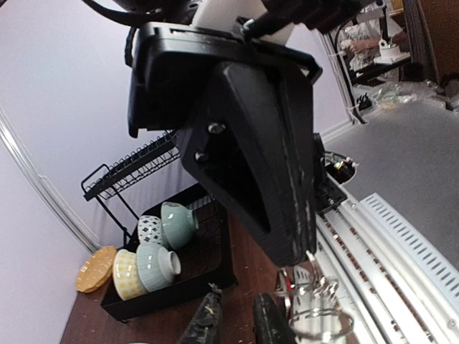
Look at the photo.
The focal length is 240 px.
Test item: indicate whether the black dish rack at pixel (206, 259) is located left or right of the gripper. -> left
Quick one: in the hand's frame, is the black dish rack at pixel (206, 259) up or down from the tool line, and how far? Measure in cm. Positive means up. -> -27.7
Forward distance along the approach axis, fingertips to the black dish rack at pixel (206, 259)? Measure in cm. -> 31.2
